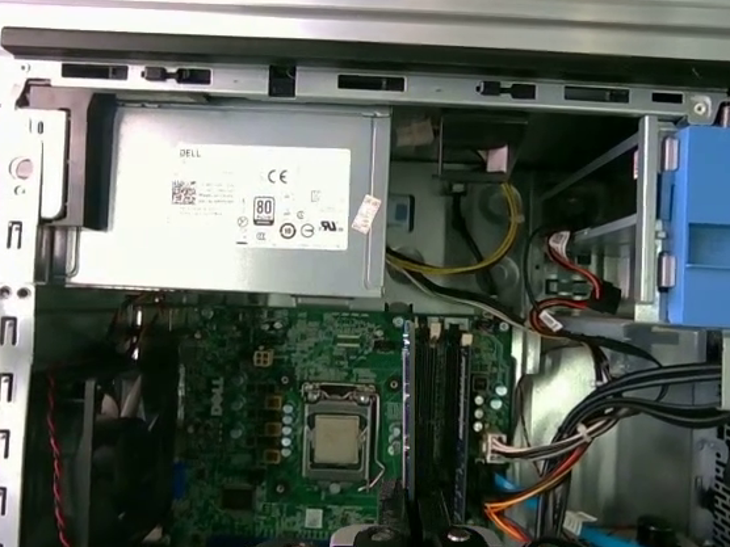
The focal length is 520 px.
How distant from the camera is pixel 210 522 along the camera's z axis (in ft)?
1.150

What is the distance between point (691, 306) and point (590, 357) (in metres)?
0.172

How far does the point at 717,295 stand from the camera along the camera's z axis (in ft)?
0.661

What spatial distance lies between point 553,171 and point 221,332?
0.254m

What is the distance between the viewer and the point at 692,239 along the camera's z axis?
0.680ft

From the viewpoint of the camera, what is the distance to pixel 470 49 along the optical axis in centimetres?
20.6

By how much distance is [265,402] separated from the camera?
34.8 centimetres

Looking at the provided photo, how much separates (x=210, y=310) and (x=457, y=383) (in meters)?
0.175

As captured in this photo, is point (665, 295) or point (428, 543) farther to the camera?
point (665, 295)

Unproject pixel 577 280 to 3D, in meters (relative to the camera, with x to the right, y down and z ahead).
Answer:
(0.149, 0.005, 0.361)

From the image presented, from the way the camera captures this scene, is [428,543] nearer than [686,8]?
Yes

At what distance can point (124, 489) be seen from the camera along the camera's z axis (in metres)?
0.250

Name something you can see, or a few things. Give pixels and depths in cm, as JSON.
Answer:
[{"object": "processor socket", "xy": [338, 440], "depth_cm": 34.6}]

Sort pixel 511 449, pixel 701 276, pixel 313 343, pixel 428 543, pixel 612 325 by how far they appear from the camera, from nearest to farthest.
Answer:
pixel 428 543 < pixel 701 276 < pixel 612 325 < pixel 511 449 < pixel 313 343

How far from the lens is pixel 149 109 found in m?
0.223

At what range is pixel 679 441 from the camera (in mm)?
367

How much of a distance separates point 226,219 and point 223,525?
0.781 feet

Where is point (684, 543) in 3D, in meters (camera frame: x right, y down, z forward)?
(0.216, 0.182, 0.334)
